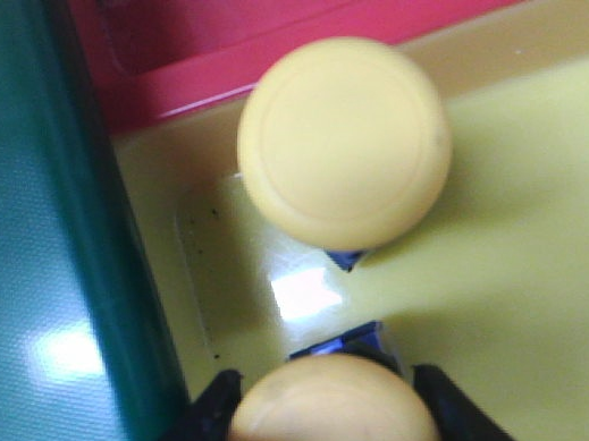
Q: Tell me the width of the yellow button @ (x=344, y=142) in the real world. (Unit: inches)
A: around 1.5 in
